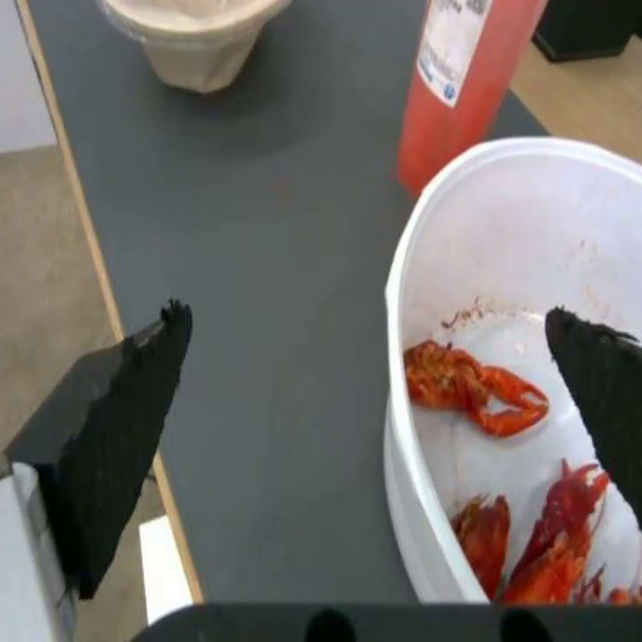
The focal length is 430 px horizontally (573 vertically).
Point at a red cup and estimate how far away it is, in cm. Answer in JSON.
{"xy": [459, 80], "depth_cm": 27.0}
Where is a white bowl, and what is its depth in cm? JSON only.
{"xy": [585, 231], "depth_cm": 25.5}
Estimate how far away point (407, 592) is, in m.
0.212
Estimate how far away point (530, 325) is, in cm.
29.1
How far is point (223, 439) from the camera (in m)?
0.230
